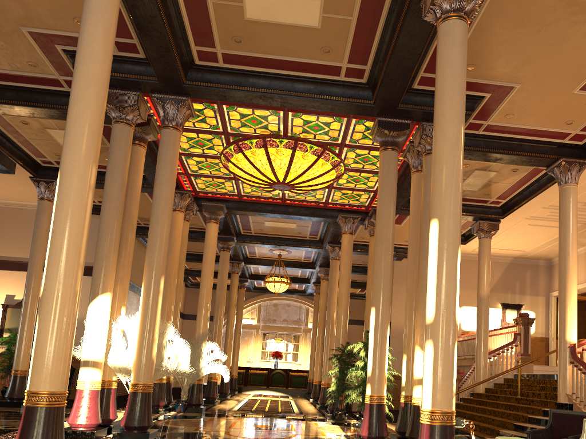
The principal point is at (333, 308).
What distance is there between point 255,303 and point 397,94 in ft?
75.0

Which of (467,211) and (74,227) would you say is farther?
(467,211)

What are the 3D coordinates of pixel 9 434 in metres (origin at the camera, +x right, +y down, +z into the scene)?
(-5.14, 2.03, 7.96)

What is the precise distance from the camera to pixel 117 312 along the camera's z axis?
9.02 m

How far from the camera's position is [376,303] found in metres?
8.71

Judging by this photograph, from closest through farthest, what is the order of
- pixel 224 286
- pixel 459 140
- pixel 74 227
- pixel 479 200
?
pixel 74 227 < pixel 459 140 < pixel 479 200 < pixel 224 286

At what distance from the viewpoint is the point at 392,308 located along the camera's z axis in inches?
777

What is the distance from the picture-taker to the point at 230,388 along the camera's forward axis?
24.9 meters

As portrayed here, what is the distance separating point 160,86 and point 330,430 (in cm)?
758

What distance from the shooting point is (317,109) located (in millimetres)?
8875

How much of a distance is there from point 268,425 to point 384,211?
5.53 meters

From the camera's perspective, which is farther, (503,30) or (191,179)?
(191,179)

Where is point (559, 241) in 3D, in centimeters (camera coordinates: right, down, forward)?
(468, -138, 1030)

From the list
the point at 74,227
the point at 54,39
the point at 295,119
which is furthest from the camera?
the point at 295,119

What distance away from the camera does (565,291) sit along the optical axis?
10023 mm

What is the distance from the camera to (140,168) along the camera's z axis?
31.1ft

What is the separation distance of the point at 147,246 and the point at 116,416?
3127 millimetres

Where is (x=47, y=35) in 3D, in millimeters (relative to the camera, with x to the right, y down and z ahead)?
(-4487, -4236, 7730)

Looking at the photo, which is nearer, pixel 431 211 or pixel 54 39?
pixel 431 211

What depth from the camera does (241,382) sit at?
26.8 m

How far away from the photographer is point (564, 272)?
1008cm

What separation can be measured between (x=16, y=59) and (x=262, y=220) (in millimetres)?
8911

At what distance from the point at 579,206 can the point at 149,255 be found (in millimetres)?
11759
